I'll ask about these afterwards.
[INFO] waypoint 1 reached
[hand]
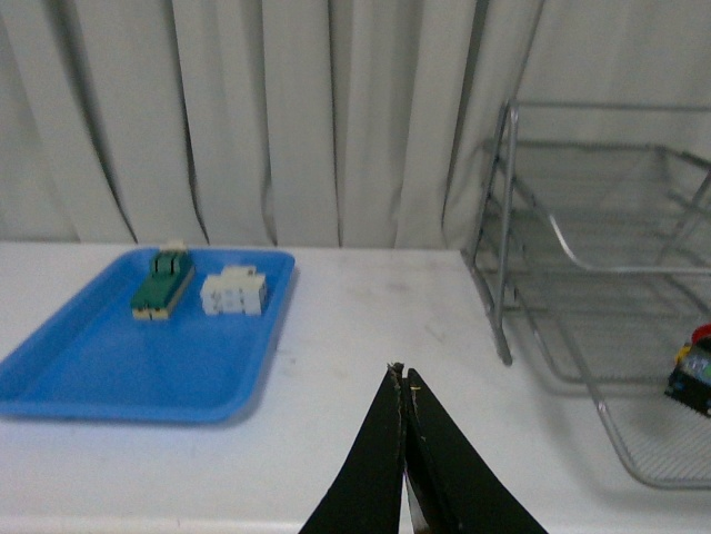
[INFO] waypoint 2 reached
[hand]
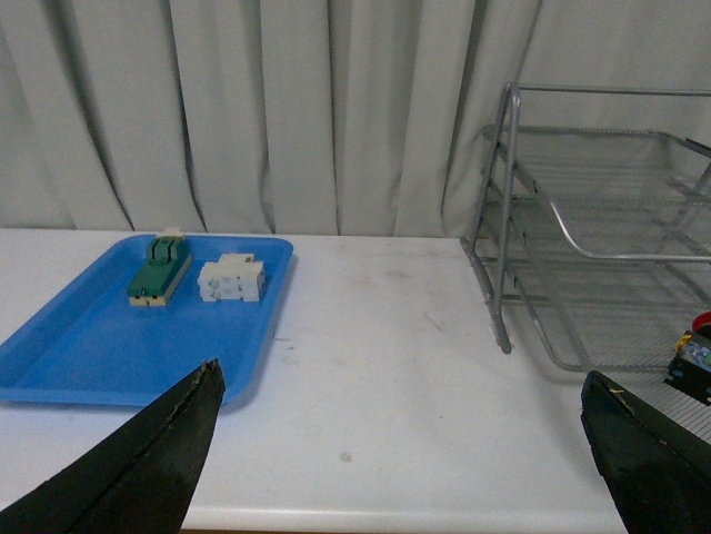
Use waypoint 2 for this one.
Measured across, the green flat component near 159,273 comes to 5.7 centimetres.
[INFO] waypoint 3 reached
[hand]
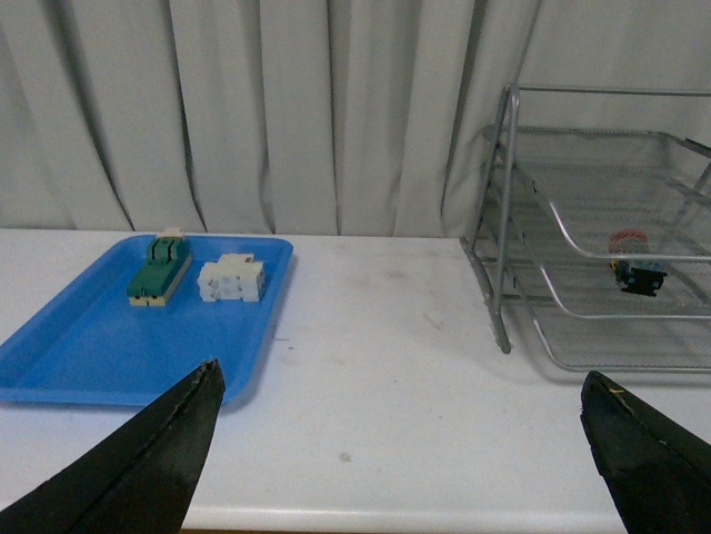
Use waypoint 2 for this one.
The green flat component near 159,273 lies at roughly 58.9 centimetres from the camera.
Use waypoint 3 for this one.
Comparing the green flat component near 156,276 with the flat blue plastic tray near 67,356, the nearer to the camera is the flat blue plastic tray.
